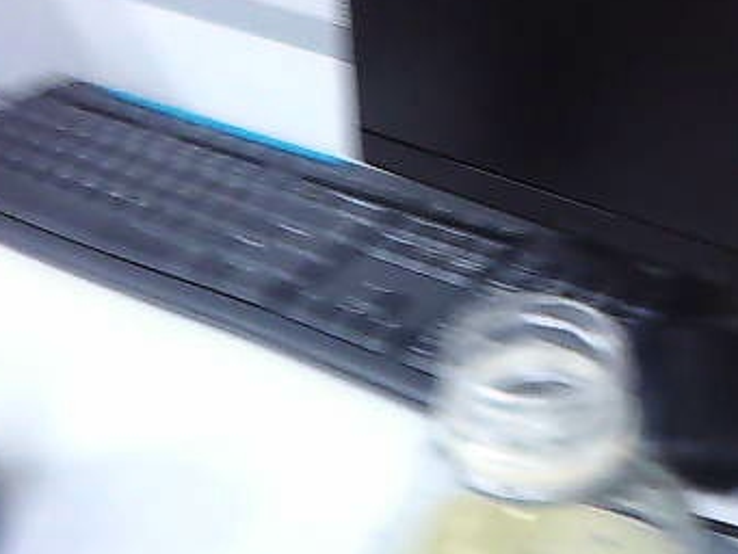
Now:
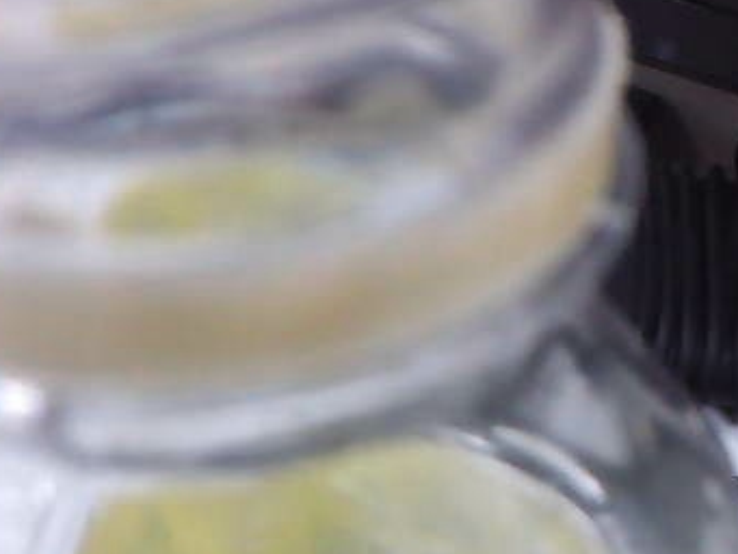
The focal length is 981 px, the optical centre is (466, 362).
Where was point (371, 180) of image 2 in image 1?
[520, 337]
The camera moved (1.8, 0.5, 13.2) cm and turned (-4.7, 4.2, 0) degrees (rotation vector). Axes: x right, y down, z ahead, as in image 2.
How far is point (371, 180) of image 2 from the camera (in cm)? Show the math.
Same point in image 1: (520, 337)
Lens distortion: small
Corrected for the turn = (520, 337) rotated by (4.7, -4.2, 0) degrees = (448, 256)
Disparity in x = 448 - 371 = 77 px
Pixels from centre = 448 - 466 = -18 px
Depth = (focal length × move right - pixels from centre × move ahead) / disparity = (981 × 1.8 - (-18) × 13.2) / 77 = (1765.8 - (-237.6)) / 77 = 2003.4 / 77 = 26.0 cm
